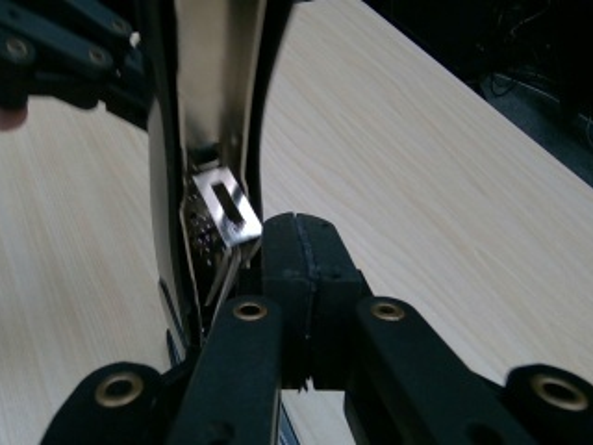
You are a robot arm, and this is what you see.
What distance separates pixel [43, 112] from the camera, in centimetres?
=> Approximately 33.3 cm.
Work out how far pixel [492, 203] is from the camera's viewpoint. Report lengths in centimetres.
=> Somewhere near 38.1 cm.
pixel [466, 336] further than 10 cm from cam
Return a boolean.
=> True
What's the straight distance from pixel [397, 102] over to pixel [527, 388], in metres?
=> Estimated: 0.415 m.
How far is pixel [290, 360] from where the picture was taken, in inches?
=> Approximately 3.2 in.
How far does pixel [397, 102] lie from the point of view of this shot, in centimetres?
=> Estimated at 44.0 cm.
